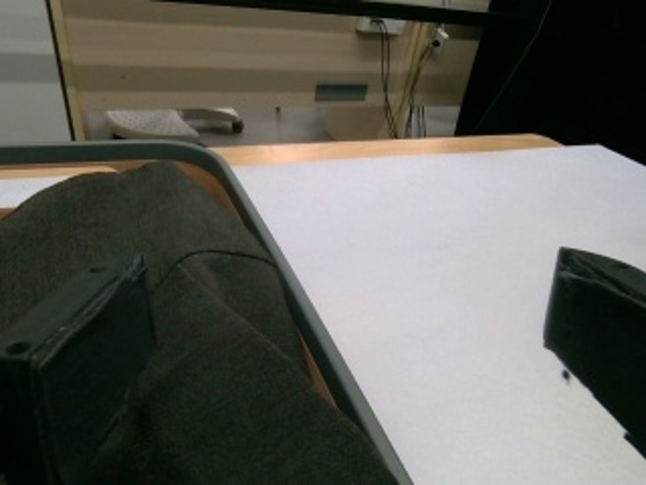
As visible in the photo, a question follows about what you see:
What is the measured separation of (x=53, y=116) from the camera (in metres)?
1.224

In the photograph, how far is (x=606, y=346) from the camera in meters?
0.080

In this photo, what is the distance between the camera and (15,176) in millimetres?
406

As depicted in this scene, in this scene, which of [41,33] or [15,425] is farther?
[41,33]

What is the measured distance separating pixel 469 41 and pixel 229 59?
0.923 meters

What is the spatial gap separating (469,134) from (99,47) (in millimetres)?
1223

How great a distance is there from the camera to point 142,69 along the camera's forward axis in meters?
1.285

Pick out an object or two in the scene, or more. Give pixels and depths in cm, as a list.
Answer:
- cloth (180,251): 15.8 cm

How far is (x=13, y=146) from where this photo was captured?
226 millimetres

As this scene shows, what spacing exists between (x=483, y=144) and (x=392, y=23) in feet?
3.426

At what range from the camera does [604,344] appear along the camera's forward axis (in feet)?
0.264

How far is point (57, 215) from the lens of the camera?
0.193 metres

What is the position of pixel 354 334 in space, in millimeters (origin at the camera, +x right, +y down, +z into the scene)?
(19, 57, 275)

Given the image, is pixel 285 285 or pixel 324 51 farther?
pixel 324 51

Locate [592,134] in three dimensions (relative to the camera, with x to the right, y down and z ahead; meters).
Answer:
(0.866, -0.348, 1.441)

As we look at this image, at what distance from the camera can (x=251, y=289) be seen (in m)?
0.155

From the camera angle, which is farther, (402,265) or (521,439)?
(402,265)

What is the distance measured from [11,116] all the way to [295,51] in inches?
34.28
